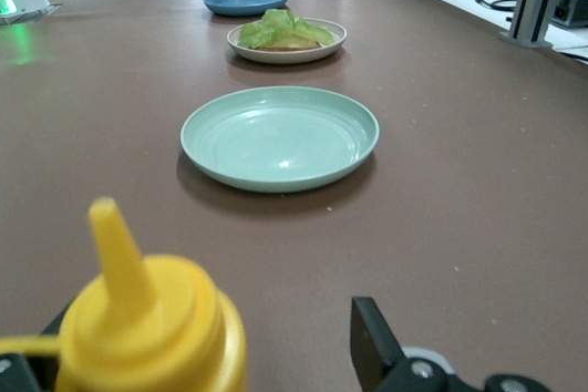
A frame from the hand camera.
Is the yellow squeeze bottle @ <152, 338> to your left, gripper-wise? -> yes
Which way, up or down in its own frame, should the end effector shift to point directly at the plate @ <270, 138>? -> The gripper should go up.
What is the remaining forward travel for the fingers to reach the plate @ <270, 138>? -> Something like 30 cm.
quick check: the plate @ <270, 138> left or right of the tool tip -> right
